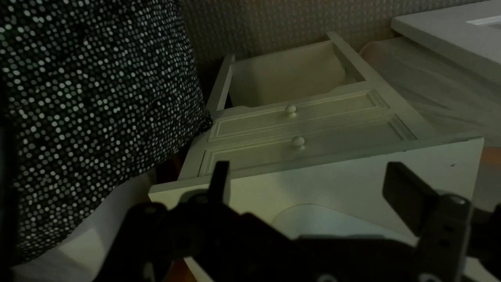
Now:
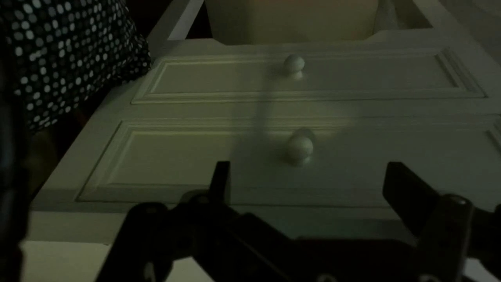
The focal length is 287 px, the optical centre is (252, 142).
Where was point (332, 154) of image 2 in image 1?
[314, 143]
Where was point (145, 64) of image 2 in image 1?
[210, 122]
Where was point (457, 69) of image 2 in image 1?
[376, 98]
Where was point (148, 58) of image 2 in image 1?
[211, 119]
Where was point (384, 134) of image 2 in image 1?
[339, 132]
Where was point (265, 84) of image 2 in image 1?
[277, 121]
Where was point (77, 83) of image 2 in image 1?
[187, 130]
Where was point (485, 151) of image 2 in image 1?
[385, 130]
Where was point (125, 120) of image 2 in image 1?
[207, 149]
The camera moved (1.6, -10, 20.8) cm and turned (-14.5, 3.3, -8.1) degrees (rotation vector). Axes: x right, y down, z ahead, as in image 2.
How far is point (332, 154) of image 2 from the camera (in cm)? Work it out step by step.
Match in image 1: (314, 143)
Lens distortion: small
Corrected for the turn = (314, 143) rotated by (14.5, -3.3, 8.1) degrees = (303, 77)
Disparity in y = 77 - 154 = -77 px
Pixels from centre = 77 - 142 = -65 px
Depth = (focal length * move down - pixels from centre * move ahead) / disparity = (287 * (-10) - (-65) * 20.8) / (-77) = (-2870 - (-1352)) / (-77) = -1518 / (-77) = 19.7 cm
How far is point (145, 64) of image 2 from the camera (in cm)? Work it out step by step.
Match in image 1: (210, 122)
Lens distortion: small
Corrected for the turn = (210, 122) rotated by (14.5, -3.3, 8.1) degrees = (199, 38)
Disparity in x = 199 - 145 = 54 px
Pixels from centre = 199 - 252 = -53 px
Depth = (focal length * move right - pixels from centre * move ahead) / disparity = (287 * 1.6 - (-53) * 20.8) / 54 = (459.2 - (-1102.4)) / 54 = 1561.6 / 54 = 28.9 cm
